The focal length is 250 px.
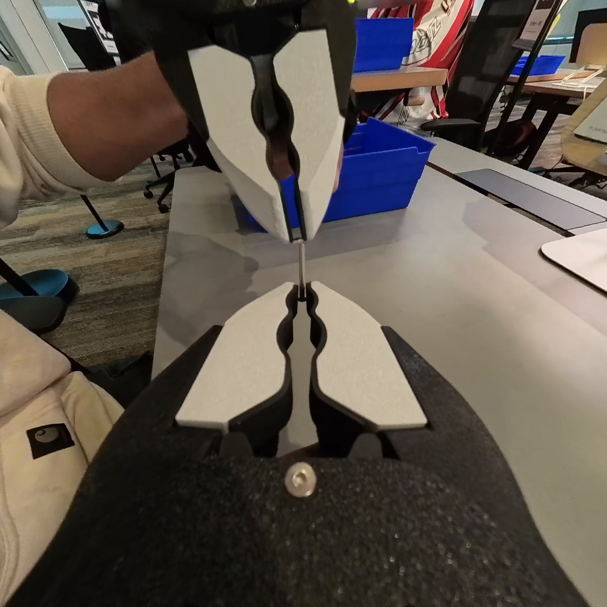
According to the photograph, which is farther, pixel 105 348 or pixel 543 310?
pixel 105 348

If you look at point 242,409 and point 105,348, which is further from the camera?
point 105,348

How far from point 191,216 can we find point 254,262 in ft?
0.63

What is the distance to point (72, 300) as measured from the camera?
55.04 inches

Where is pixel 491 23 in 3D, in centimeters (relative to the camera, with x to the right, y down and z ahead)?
(86.3, -128.7, 116.9)

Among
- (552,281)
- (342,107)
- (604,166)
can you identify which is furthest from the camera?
(552,281)

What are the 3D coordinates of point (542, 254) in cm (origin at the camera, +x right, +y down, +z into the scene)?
(33.4, -6.9, 35.6)

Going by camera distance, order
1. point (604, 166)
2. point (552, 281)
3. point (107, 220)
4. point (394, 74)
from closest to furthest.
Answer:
1. point (604, 166)
2. point (552, 281)
3. point (394, 74)
4. point (107, 220)

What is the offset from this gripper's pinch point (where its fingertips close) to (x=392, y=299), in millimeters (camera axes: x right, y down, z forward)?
(106, 5, 159)

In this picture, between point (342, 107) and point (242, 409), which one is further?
point (342, 107)

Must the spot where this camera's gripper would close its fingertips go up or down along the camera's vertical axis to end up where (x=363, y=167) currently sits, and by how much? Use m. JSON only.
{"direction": "up", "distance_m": 0.188}

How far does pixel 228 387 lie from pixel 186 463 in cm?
2.0

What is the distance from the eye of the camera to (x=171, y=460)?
0.06 meters

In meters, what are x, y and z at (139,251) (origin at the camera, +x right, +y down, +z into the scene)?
(-1.097, -0.347, 1.701)

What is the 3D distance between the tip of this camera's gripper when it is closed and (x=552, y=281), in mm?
355

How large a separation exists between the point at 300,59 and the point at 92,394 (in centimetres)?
45.5

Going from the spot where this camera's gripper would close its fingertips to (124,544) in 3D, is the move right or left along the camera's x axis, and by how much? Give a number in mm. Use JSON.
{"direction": "left", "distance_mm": 28}

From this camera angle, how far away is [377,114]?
1098 mm

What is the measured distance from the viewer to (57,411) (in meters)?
0.31

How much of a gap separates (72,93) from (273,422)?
341 millimetres

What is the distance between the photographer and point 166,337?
271mm

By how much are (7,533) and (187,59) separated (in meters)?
0.36

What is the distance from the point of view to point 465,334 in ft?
0.87

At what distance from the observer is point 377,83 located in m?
0.66

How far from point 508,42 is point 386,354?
5.615 feet

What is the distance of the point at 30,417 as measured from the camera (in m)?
0.28

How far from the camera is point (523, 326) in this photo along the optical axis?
270mm
